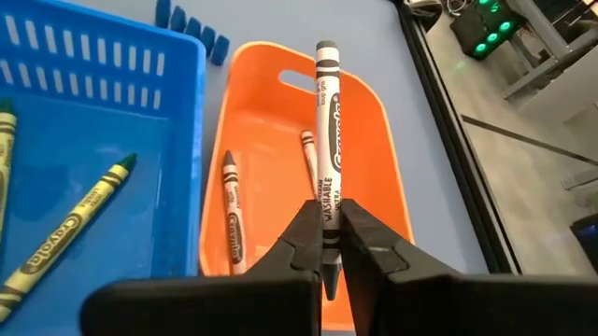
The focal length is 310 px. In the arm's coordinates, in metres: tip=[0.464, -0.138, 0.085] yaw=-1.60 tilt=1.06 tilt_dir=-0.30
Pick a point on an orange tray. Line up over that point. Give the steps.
Orange tray: pixel (268, 107)
Spot straight below the gripper: (253, 280)
Error right in the image ≈ -0.006 m, ignoring height (the point only appears right of the landing spot because of the viewpoint)
Error up in the image ≈ 0.118 m
Image right, in the arm's axes = (cos(yaw), sin(yaw)) = (cos(-1.60), sin(-1.60)) = (-0.029, -1.000)
Image up, in the arm's axes = (-sin(yaw), cos(yaw)) = (1.000, -0.029)
Move = error right · image right + error up · image up = -0.006 · (-0.029, -1.000) + 0.118 · (1.000, -0.029) = (0.118, 0.003) m
Target = tip + move = (0.464, -0.138) + (0.118, 0.003) = (0.582, -0.135) m
Length of the move = √(0.118² + 0.003²) = 0.118 m
Lined up to begin with (within 0.02 m)? 0.118 ≥ 0.02, so no
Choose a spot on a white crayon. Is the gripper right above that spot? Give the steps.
White crayon: pixel (235, 231)
Spot straight below the gripper: (253, 280)
Error right in the image ≈ -0.016 m
Error up in the image ≈ 0.023 m
Image right, in the arm's axes = (cos(yaw), sin(yaw)) = (cos(-1.60), sin(-1.60)) = (-0.029, -1.000)
Image up, in the arm's axes = (-sin(yaw), cos(yaw)) = (1.000, -0.029)
Move = error right · image right + error up · image up = -0.016 · (-0.029, -1.000) + 0.023 · (1.000, -0.029) = (0.023, 0.015) m
Target = tip + move = (0.464, -0.138) + (0.023, 0.015) = (0.487, -0.123) m
Length of the move = √(0.023² + 0.015²) = 0.027 m
Lined up (within 0.02 m)? 0.027 ≥ 0.02, so no
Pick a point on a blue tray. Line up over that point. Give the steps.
Blue tray: pixel (103, 73)
Spot straight below the gripper: (253, 280)
Error right in the image ≈ -0.105 m
Error up in the image ≈ 0.088 m
Image right, in the arm's axes = (cos(yaw), sin(yaw)) = (cos(-1.60), sin(-1.60)) = (-0.029, -1.000)
Image up, in the arm's axes = (-sin(yaw), cos(yaw)) = (1.000, -0.029)
Move = error right · image right + error up · image up = -0.105 · (-0.029, -1.000) + 0.088 · (1.000, -0.029) = (0.091, 0.102) m
Target = tip + move = (0.464, -0.138) + (0.091, 0.102) = (0.555, -0.036) m
Length of the move = √(0.091² + 0.102²) = 0.137 m
Lined up to begin with (within 0.02 m)? 0.137 ≥ 0.02, so no
